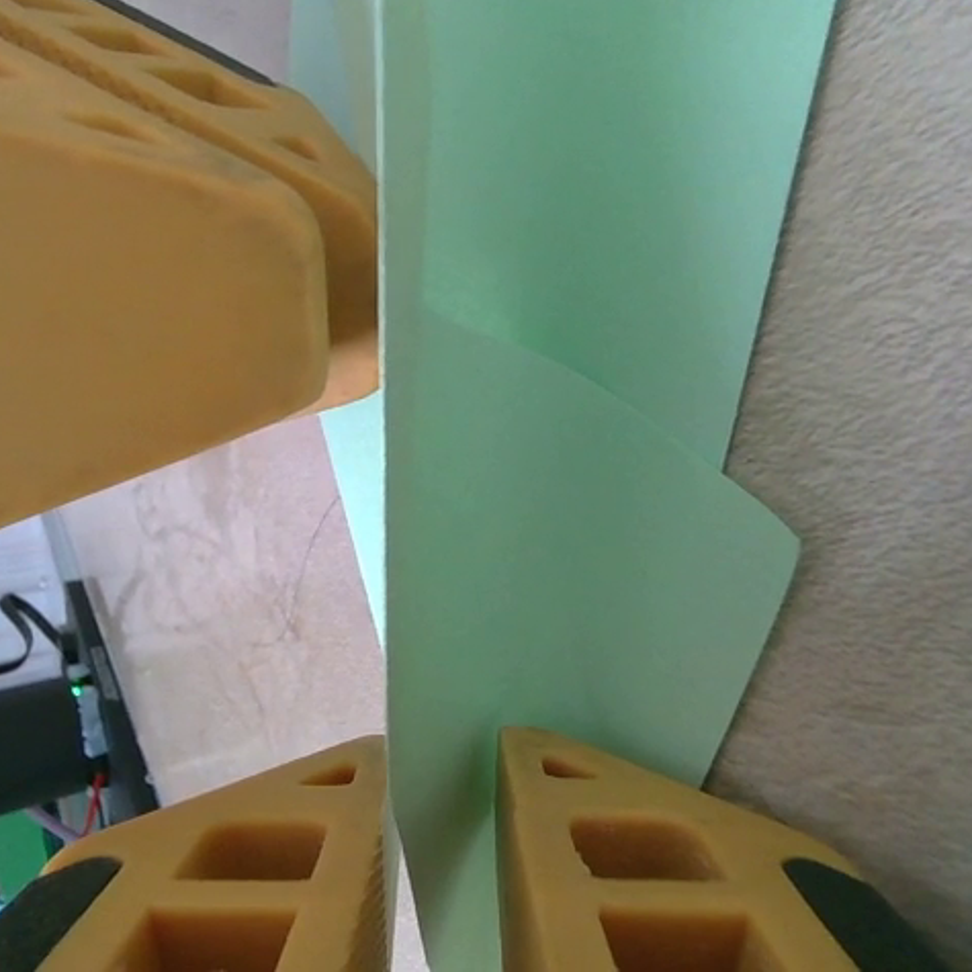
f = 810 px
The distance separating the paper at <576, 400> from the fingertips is 46 mm.
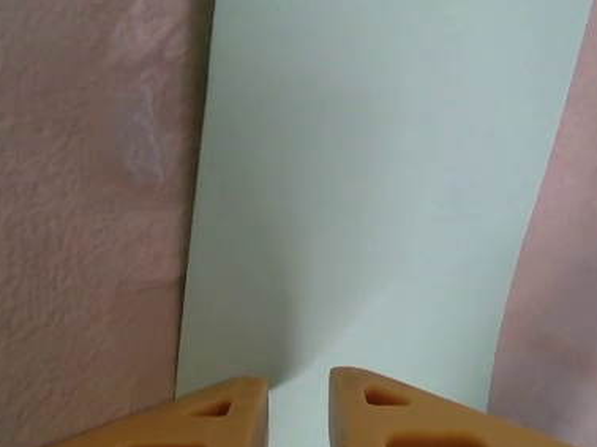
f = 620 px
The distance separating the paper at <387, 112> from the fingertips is 45 mm.
